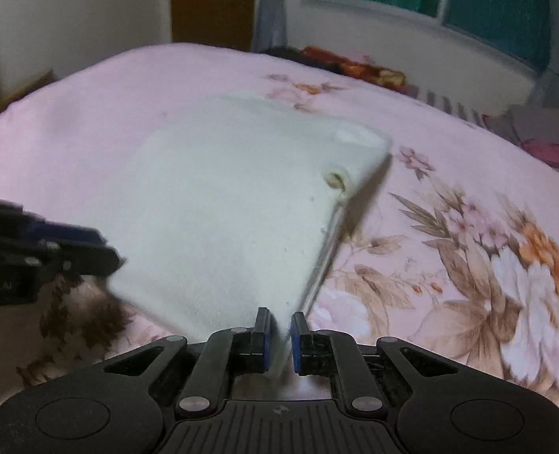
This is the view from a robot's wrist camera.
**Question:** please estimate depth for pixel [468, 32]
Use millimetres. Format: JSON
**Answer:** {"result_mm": 1172}

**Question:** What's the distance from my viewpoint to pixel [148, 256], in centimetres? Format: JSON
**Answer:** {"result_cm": 15.6}

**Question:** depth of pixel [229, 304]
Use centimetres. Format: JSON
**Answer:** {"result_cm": 13.6}

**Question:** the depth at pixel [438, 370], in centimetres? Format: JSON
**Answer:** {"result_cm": 6.7}

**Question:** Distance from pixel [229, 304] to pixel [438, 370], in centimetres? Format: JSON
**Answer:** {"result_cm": 9.8}

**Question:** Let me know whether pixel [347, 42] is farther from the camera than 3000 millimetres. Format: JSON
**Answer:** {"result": false}

